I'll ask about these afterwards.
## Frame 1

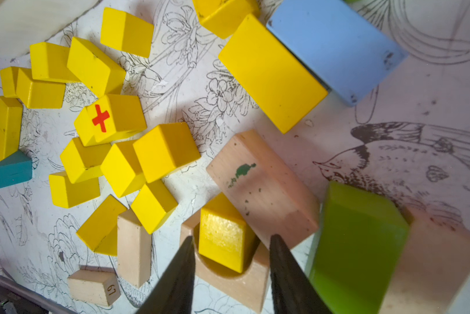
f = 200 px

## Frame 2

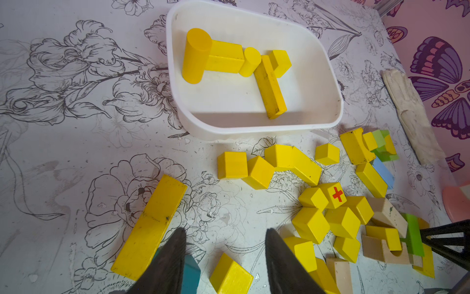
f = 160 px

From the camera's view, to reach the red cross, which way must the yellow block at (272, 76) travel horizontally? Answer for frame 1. left
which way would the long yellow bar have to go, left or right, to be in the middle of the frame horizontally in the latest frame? right
